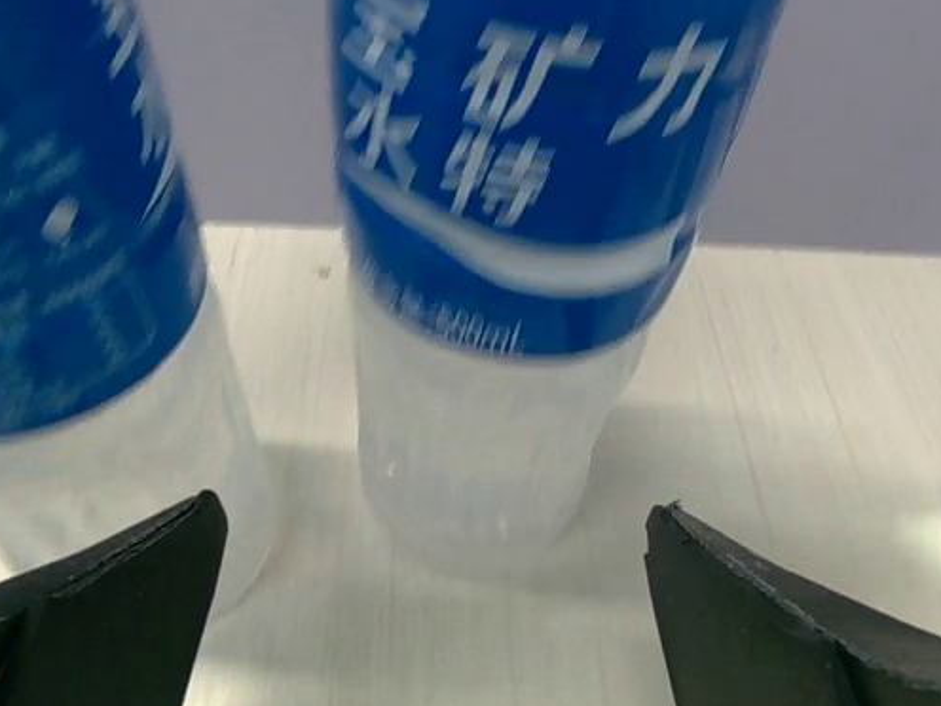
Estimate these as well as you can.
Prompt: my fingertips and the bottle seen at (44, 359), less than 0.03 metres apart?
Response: Nope

